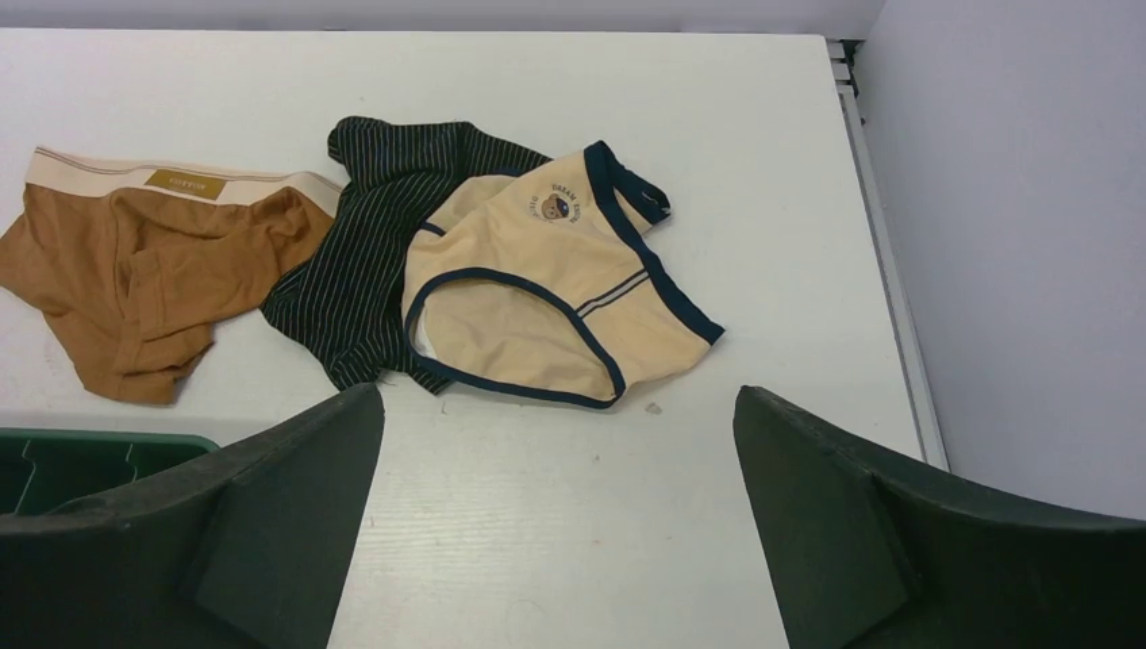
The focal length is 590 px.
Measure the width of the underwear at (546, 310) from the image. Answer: About 186 millimetres
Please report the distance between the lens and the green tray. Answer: About 343 millimetres
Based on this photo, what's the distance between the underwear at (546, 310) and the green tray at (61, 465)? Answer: About 312 millimetres
